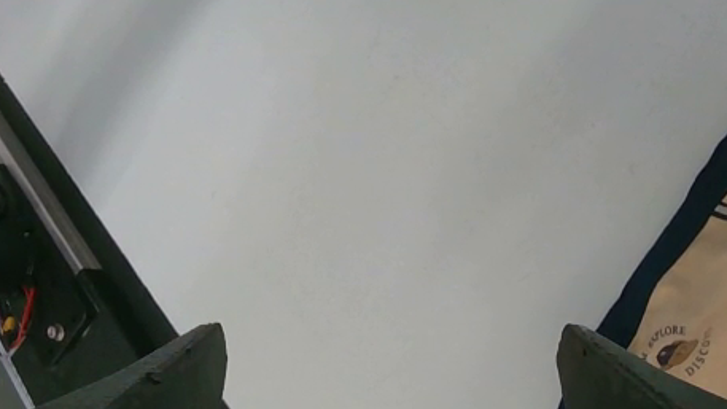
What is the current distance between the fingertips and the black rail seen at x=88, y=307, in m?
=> The black rail seen at x=88, y=307 is 0.435 m away.
